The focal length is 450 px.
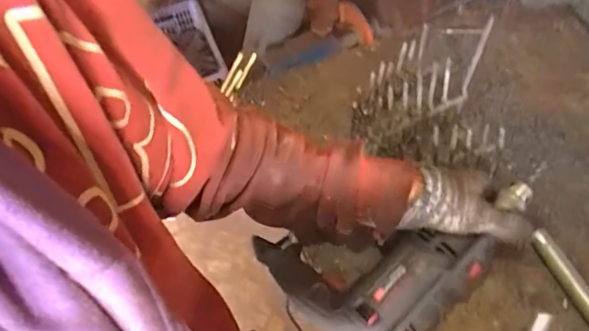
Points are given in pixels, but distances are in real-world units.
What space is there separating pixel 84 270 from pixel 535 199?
483mm

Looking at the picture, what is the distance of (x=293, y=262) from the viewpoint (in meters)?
0.499

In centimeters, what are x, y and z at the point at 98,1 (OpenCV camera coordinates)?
(-10.9, -9.3, 30.0)

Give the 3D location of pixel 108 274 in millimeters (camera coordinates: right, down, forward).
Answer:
(-69, 42, 184)

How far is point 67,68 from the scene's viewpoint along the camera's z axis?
23.3 centimetres

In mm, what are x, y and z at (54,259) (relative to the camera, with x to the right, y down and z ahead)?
(-81, 34, 174)

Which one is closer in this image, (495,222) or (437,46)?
(495,222)

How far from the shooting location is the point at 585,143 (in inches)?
20.84

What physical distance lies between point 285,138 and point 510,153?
317 millimetres

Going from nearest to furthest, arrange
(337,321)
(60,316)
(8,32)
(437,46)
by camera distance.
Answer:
1. (60,316)
2. (8,32)
3. (337,321)
4. (437,46)

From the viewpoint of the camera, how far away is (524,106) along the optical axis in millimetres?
582

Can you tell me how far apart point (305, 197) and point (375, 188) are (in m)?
0.067

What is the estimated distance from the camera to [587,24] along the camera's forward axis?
0.612 meters

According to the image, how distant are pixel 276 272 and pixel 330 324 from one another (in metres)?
0.086

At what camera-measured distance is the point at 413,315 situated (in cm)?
40.3

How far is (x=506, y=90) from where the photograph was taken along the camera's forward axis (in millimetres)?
611

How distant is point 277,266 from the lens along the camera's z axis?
0.503 m

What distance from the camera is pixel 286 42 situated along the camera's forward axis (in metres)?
1.291

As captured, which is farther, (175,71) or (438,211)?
(438,211)

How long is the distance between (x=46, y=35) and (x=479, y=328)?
1.433ft

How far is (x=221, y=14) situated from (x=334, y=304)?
144.5 cm

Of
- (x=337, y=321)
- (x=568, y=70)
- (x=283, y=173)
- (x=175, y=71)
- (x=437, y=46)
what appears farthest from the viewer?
(x=437, y=46)
